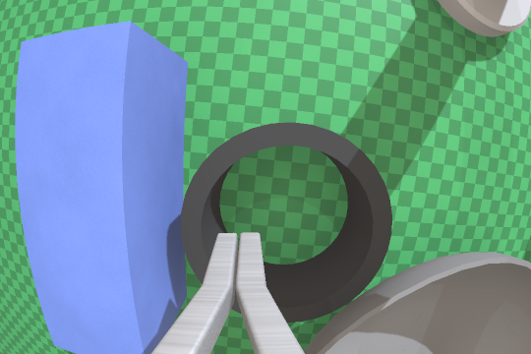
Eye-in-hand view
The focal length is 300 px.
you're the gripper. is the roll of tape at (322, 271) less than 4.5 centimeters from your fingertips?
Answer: Nope.
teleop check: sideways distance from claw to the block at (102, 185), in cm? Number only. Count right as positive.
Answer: -5.0
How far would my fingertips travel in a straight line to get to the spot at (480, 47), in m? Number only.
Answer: 0.197
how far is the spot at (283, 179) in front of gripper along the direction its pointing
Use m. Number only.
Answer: 0.072
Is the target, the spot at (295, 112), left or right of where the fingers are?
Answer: right
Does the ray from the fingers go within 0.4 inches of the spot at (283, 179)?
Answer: Nope.
